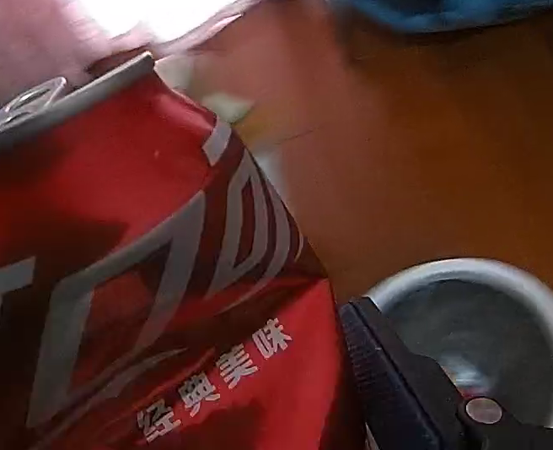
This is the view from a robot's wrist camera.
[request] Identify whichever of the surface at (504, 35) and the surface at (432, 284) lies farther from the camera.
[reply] The surface at (504, 35)
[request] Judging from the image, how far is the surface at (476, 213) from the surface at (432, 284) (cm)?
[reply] 33.8 cm
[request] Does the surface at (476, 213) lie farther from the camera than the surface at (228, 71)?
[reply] Nope
